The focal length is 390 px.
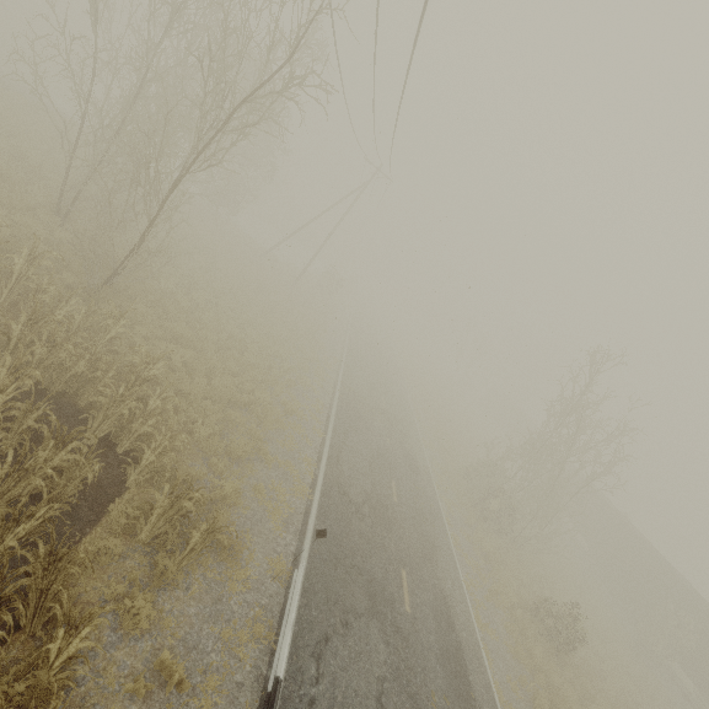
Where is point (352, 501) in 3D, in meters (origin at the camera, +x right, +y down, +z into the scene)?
(-0.07, 5.12, 13.50)

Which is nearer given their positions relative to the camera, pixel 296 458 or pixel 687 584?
pixel 296 458

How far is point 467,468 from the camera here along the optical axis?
25620mm

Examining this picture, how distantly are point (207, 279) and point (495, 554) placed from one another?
2012 cm

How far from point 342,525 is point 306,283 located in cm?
3251

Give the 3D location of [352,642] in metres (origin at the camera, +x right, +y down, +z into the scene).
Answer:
(-0.05, 6.54, 8.74)

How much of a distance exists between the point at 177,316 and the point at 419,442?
16630mm

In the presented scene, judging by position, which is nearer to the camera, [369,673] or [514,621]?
[369,673]

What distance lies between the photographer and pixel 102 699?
5316 millimetres

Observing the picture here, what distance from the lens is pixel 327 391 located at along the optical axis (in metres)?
20.9

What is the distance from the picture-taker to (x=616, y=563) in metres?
30.4

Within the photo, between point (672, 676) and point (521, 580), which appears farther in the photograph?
point (672, 676)

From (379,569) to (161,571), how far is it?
6.51 m

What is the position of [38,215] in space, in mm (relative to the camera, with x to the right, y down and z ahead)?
(-10809, -4752, 14000)

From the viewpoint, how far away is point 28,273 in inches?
372

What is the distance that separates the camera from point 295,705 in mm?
6829

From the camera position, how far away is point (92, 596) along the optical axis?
625cm

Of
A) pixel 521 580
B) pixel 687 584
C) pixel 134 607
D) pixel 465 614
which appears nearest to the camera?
pixel 134 607

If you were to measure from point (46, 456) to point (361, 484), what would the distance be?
414 inches

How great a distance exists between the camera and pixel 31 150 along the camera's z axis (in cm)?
1670

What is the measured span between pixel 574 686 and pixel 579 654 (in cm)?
301

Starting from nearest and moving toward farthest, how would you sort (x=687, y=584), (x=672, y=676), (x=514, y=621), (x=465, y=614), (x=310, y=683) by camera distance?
(x=310, y=683)
(x=465, y=614)
(x=514, y=621)
(x=672, y=676)
(x=687, y=584)

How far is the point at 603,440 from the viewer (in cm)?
2030
